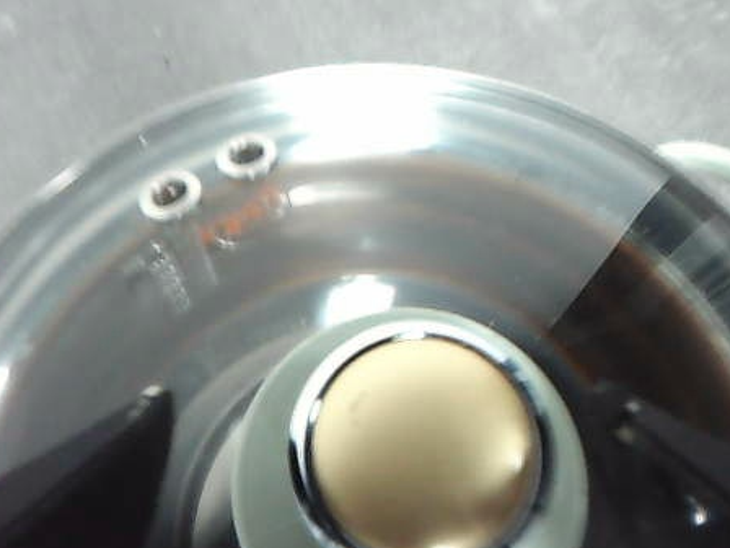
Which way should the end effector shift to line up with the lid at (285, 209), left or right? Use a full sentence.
From the hand's current position, the lid at (285, 209) is to the left.
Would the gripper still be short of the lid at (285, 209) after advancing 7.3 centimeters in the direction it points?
yes
